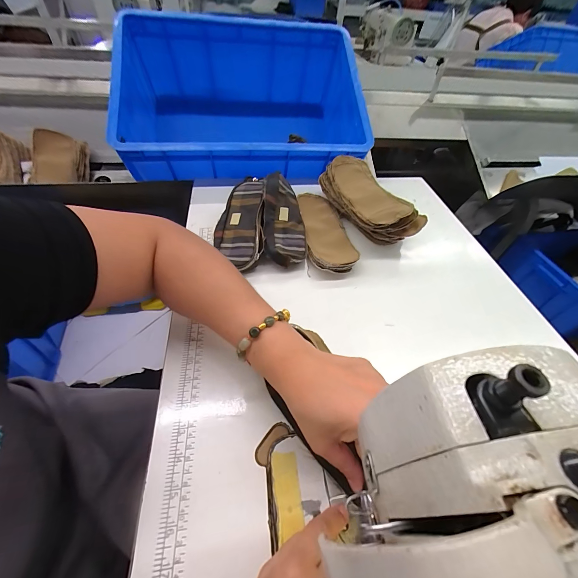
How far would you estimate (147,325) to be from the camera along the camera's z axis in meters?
0.757

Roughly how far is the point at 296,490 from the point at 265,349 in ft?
0.440

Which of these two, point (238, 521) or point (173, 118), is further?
point (173, 118)

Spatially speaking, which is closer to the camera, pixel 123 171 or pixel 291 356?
pixel 291 356

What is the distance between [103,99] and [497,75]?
4.058ft

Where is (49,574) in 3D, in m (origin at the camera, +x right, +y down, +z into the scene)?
(-0.232, 0.276, 0.263)

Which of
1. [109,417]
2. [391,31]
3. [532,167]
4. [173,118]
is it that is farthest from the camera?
[391,31]

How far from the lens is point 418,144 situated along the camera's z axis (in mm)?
904

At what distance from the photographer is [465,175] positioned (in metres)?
1.756

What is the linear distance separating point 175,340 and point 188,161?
0.386 m

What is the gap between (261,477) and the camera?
0.259 metres

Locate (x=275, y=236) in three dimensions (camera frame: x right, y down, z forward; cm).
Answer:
(-2.2, -8.5, 44.1)

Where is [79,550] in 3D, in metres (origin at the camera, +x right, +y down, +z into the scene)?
(-0.219, 0.273, 0.284)

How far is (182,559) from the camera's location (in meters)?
0.219

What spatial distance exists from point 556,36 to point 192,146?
1782mm

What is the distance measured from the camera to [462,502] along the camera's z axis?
8.4cm

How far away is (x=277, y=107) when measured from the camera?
0.822 m

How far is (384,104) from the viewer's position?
36.32 inches

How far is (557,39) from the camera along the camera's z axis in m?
1.215

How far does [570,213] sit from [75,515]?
1638 millimetres

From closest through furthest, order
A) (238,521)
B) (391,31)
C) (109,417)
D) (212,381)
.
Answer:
(238,521) → (212,381) → (109,417) → (391,31)

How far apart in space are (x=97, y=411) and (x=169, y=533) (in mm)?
228

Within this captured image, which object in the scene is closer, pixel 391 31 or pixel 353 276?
pixel 353 276
